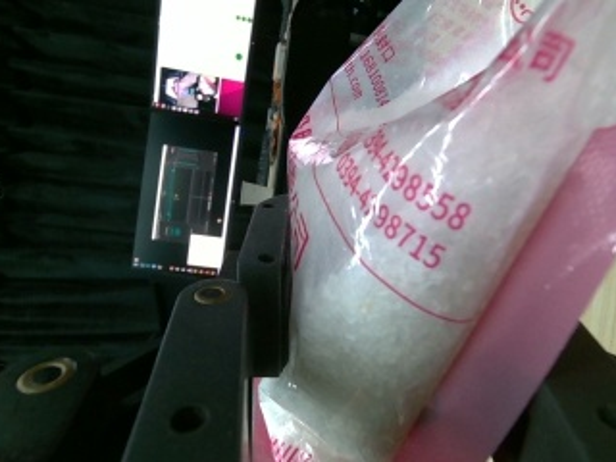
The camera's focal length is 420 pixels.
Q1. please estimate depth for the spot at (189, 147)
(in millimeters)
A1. 1949

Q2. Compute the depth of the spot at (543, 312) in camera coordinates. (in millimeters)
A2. 60

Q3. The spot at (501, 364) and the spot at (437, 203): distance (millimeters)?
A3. 27

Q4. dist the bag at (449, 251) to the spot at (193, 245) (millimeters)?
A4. 1986

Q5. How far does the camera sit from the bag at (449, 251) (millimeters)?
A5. 62

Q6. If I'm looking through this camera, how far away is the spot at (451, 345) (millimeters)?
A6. 65

